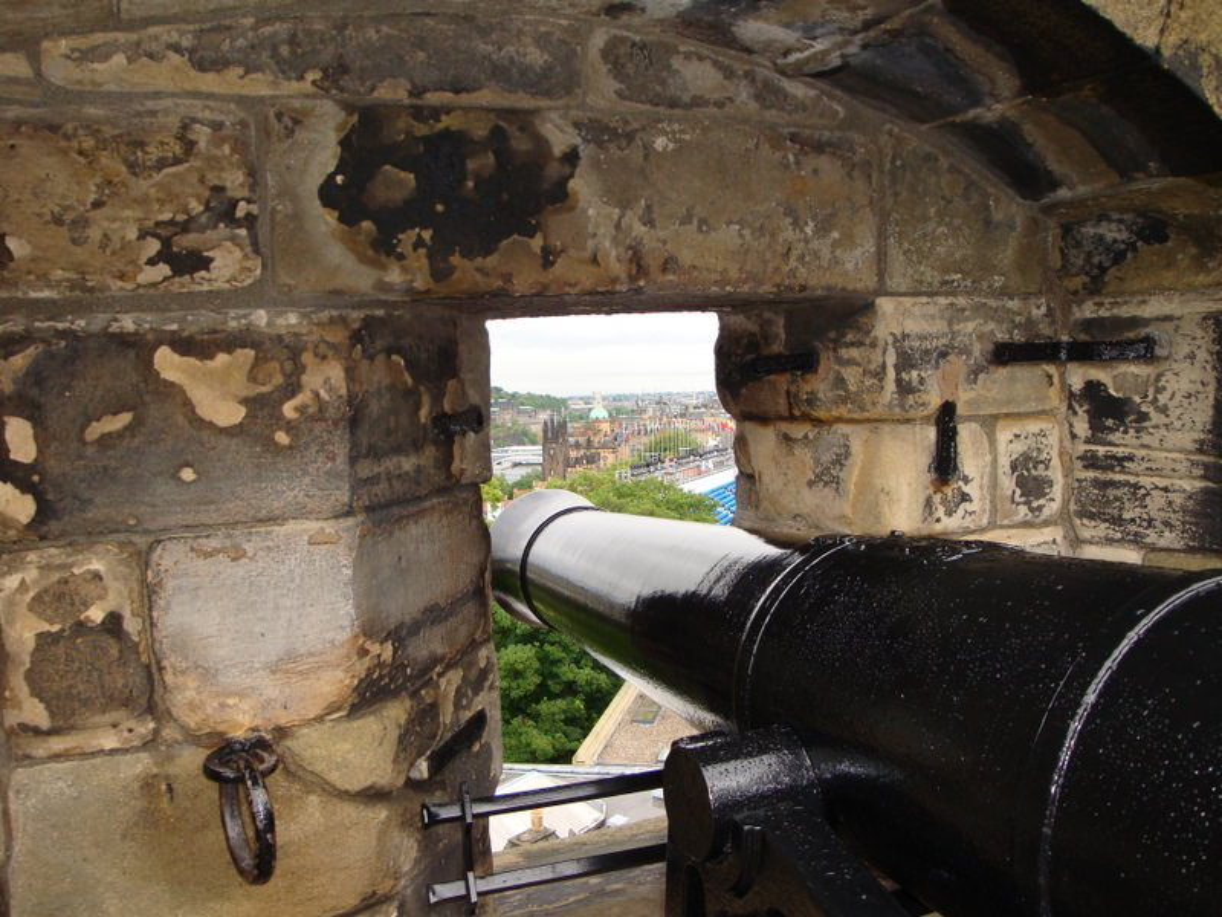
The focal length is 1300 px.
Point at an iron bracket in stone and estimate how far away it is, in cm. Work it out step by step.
Position in the image: (1073, 350)
Edges: (993, 353), (1155, 349)
Size in pixels = √((1155 - 993)² + (353 - 349)²) = 162 px
True size ≈ 36.4 cm
Distance from the camera = focal length × true size / size in pixels = 1300 × 36.4 / 162 = 292.1 cm
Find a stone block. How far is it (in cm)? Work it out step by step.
Position in the image: (562, 204)
Edges: (274, 194), (869, 213)
Size in pixels = √((869 - 274)² + (213 - 194)²) = 595 px
True size ≈ 111.1 cm
Distance from the camera = focal length × true size / size in pixels = 1300 × 111.1 / 595 = 242.7 cm
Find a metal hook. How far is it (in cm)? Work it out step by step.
Position in the image: (261, 816)
Edges: (237, 738), (257, 884)
Size in pixels = √((257 - 237)² + (884 - 738)²) = 147 px
True size ≈ 24.5 cm
Distance from the camera = focal length × true size / size in pixels = 1300 × 24.5 / 147 = 216.7 cm
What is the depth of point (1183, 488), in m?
2.879
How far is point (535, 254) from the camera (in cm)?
240.1
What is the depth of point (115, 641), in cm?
225.2
